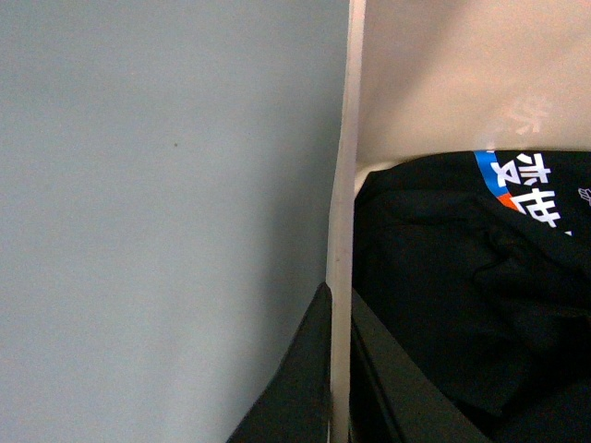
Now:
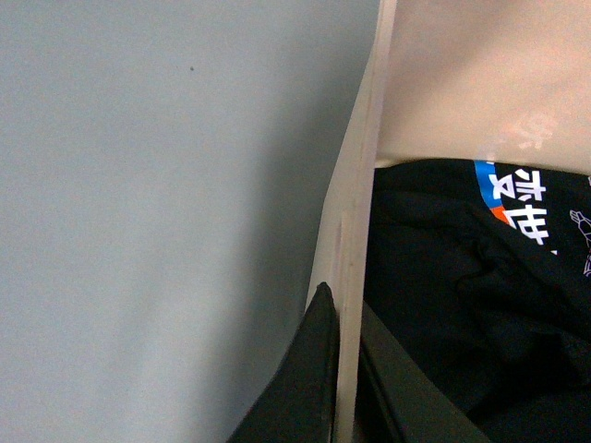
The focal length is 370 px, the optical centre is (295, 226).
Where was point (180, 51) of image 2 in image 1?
[187, 134]
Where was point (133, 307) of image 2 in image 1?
[165, 359]
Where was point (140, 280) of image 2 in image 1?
[169, 333]
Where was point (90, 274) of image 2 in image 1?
[125, 333]
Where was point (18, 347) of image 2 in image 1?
[69, 405]
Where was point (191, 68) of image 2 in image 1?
[197, 147]
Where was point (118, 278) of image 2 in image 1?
[150, 334]
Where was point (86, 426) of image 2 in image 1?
out of view
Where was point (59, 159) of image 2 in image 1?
[94, 236]
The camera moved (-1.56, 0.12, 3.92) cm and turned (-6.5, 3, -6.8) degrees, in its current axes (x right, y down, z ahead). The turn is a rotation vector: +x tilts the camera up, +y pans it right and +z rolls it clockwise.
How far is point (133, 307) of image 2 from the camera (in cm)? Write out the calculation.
In image 1: (165, 359)
Lens distortion: small
With the camera's turn undone = (165, 359) rotated by (6.5, -3, 6.8) degrees = (135, 299)
Shift in y = 299 − 307 = -8 px, too small to triangulate
Estimated depth ≈ 28.0 cm
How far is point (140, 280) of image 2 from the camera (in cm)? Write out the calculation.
In image 1: (169, 333)
Lens distortion: small
With the camera's turn undone = (169, 333) rotated by (6.5, -3, 6.8) degrees = (141, 274)
Shift in y = 274 − 280 = -6 px, too small to triangulate
Estimated depth ≈ 28.2 cm
